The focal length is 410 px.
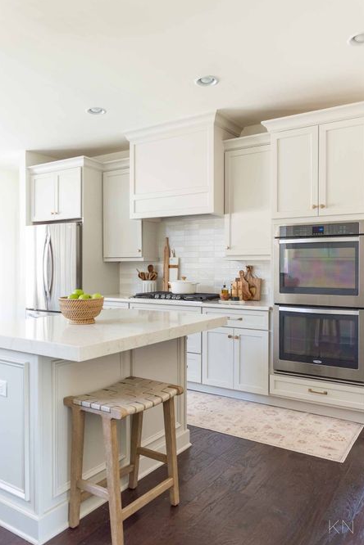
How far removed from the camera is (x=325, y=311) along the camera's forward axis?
126 inches

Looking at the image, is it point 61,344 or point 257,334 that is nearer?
point 61,344

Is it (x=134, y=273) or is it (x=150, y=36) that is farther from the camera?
(x=134, y=273)

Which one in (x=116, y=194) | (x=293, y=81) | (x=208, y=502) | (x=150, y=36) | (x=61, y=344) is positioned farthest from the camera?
(x=116, y=194)

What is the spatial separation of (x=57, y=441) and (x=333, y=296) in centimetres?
227

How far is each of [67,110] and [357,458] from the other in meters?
3.62

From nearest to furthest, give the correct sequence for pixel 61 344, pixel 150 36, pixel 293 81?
pixel 61 344 < pixel 150 36 < pixel 293 81

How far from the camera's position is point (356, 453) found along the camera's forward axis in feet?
8.56

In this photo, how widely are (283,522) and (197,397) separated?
73.5 inches

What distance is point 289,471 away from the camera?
7.82 feet

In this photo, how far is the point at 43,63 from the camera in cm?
288

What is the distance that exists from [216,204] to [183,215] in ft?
1.27

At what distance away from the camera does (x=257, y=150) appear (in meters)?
3.78

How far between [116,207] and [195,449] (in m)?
2.98

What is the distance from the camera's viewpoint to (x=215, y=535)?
181cm

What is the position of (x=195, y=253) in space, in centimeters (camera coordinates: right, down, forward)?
(15, -21, 452)

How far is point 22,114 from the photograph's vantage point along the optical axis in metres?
3.85

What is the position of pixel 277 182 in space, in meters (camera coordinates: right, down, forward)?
(0.81, -0.77, 3.45)

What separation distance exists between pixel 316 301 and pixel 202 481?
5.44ft

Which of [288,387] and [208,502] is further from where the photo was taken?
[288,387]

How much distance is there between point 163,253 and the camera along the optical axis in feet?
15.6

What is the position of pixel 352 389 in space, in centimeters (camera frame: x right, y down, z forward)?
(131, 90, 313)

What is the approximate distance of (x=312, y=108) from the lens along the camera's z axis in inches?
144
